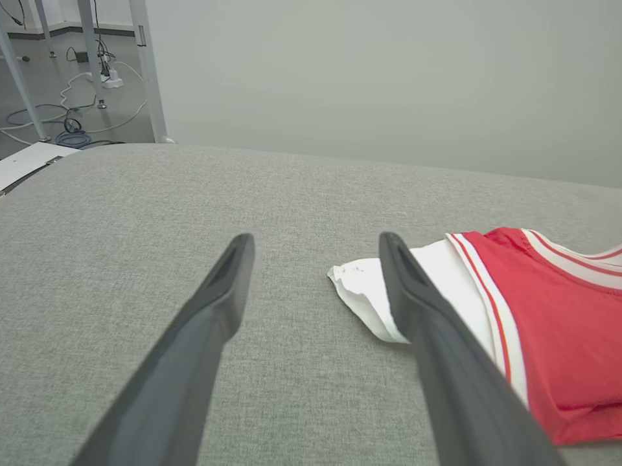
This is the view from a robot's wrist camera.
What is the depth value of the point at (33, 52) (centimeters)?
Approximately 197.6 cm.

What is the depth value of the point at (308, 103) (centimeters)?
Approximately 61.3 cm.

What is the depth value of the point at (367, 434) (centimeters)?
Approximately 17.5 cm.

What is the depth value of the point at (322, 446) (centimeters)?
Approximately 16.9 cm.

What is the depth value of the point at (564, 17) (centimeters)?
Approximately 50.3 cm.

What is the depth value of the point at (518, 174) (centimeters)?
Approximately 70.3 cm.

